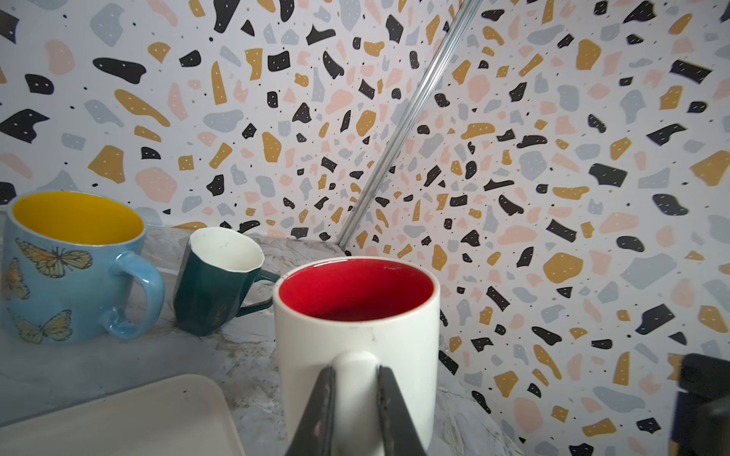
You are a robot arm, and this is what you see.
Question: Is point <410, 418> or is point <286, 124> the farther one from the camera?
Answer: point <286, 124>

Question: Camera distance of point <598, 108> (m)?
Answer: 0.516

Question: Tell me the distance from the viewpoint to point <95, 167>. (in m)
Answer: 0.375

Question: depth from camera for point <233, 290>
(in m)
Answer: 0.293

Question: Point <230, 81>: less than 0.17 m from camera? Yes or no?
Answer: No

Question: How far apart are point <233, 290> and point <286, 124> in real space, point to point (m)?
Answer: 0.361

Question: Compute the depth of point <556, 296> in camera coordinates. (in m)
Answer: 0.529

